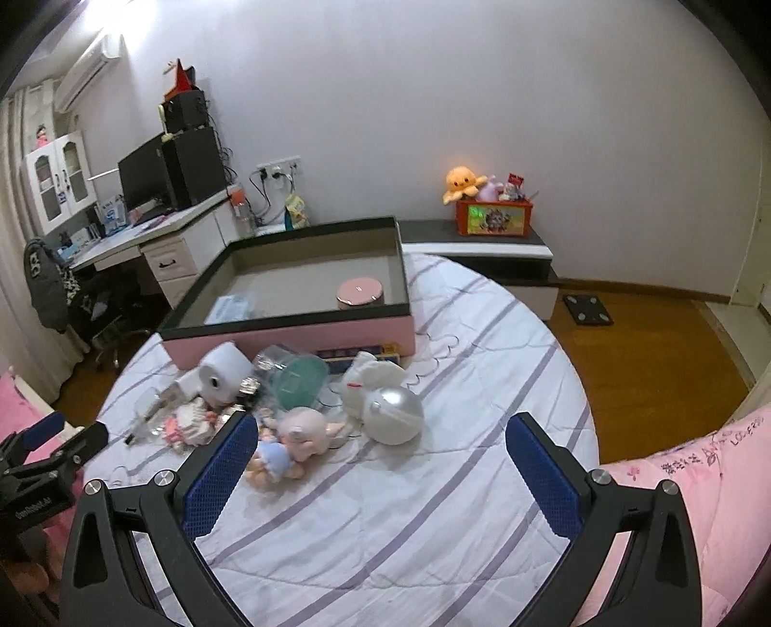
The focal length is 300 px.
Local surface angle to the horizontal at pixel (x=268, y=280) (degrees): 1 degree
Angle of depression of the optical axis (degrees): 37 degrees
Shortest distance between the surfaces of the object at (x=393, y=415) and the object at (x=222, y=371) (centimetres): 11.2 centimetres
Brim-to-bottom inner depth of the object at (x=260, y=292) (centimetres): 5.3 centimetres
